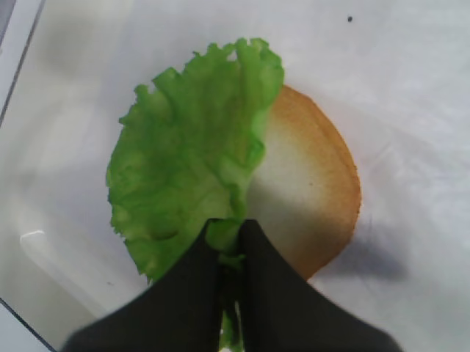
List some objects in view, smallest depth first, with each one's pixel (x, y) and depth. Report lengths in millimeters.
1. white tray: [393, 77], 139 mm
2. white parchment paper: [393, 77], 139 mm

